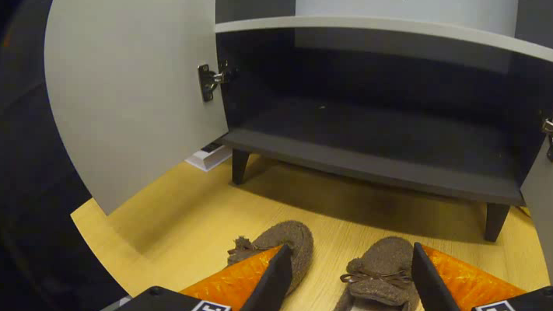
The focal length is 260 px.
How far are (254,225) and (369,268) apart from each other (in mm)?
201

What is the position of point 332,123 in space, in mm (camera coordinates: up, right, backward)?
(61, 92, -401)

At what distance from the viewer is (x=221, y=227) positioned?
37.7 centimetres

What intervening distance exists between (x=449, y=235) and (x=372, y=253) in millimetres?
153

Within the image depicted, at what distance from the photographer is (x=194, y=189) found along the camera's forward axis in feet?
1.547

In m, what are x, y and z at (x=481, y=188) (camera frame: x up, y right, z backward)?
(-0.047, 0.226, -0.208)

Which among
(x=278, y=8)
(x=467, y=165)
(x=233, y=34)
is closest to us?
(x=467, y=165)

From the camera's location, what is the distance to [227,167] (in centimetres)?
52.5

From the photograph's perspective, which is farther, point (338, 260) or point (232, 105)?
point (232, 105)

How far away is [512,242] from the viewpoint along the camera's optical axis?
223mm

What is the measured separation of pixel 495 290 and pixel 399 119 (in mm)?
378

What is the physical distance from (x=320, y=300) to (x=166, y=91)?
1.132 feet

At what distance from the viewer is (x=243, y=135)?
1.302 ft

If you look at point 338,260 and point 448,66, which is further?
point 448,66

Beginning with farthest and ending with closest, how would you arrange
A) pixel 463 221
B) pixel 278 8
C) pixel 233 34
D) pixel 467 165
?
pixel 278 8
pixel 233 34
pixel 463 221
pixel 467 165

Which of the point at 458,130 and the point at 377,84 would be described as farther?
the point at 377,84

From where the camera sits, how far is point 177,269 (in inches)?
12.17

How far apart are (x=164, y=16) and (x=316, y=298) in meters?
0.428

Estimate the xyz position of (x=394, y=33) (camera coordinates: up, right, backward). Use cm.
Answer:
(28.1, 22.0, -40.2)

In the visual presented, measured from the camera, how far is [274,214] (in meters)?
0.388

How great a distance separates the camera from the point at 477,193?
205mm

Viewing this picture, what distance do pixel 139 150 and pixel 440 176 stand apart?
373 millimetres

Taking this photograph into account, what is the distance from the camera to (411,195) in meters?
0.373
